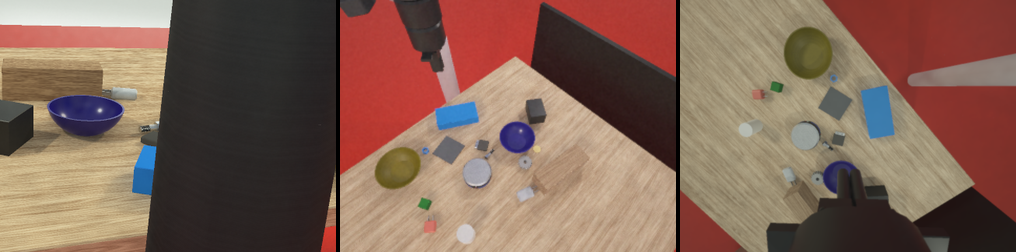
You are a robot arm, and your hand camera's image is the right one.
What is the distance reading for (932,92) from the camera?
3.827ft

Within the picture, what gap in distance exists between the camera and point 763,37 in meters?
0.391

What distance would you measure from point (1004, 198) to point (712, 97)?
2.053m

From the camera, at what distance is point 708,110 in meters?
0.444

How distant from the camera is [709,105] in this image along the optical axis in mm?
441

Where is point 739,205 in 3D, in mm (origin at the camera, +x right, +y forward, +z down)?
(-396, 536, 285)

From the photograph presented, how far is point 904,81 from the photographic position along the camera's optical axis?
1.144 metres

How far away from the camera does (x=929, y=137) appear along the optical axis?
0.466 m

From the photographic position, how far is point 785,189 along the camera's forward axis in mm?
516

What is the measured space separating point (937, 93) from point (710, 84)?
131.4 centimetres

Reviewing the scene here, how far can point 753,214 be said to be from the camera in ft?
1.786

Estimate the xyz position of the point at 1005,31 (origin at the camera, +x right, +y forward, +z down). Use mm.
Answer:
(1042, 1062, -638)

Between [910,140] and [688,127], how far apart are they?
71.1 cm

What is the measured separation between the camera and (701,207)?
21.24 inches

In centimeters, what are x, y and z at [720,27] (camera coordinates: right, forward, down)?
(-36.1, 38.3, -28.0)
